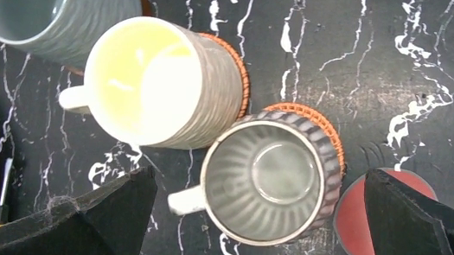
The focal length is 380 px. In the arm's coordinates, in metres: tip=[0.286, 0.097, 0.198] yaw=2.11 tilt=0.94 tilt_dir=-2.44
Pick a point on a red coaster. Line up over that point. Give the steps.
Red coaster: pixel (350, 216)
Going straight down, the gripper lands at: (309, 162)
Offset right in the picture ≈ 0.032 m
Offset up in the picture ≈ -0.047 m
Picture right, in the arm's axes = (cos(yaw), sin(yaw)) = (cos(2.11), sin(2.11)) = (-0.513, 0.858)
Picture up, in the arm's axes = (-sin(yaw), cos(yaw)) = (-0.858, -0.513)
Move = offset right × picture right + offset up × picture up = 0.032 × (-0.513, 0.858) + (-0.047) × (-0.858, -0.513) = (0.024, 0.052) m
Target = tip + move = (0.286, 0.097) + (0.024, 0.052) = (0.310, 0.149) m
Length of the move = √(0.024² + 0.052²) = 0.057 m
Lined up already (within 0.02 m)? 0.057 ≥ 0.02, so no
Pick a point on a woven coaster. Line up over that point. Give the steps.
Woven coaster: pixel (244, 75)
Going straight down, the gripper lands at: (309, 162)
Offset right in the picture ≈ -0.058 m
Offset up in the picture ≈ 0.078 m
Picture right, in the arm's axes = (cos(yaw), sin(yaw)) = (cos(2.11), sin(2.11)) = (-0.513, 0.858)
Picture up, in the arm's axes = (-sin(yaw), cos(yaw)) = (-0.858, -0.513)
Move = offset right × picture right + offset up × picture up = -0.058 × (-0.513, 0.858) + 0.078 × (-0.858, -0.513) = (-0.037, -0.090) m
Target = tip + move = (0.286, 0.097) + (-0.037, -0.090) = (0.249, 0.007) m
Length of the move = √((-0.037)² + (-0.090)²) = 0.097 m
Lined up already (within 0.02 m)? 0.097 ≥ 0.02, so no
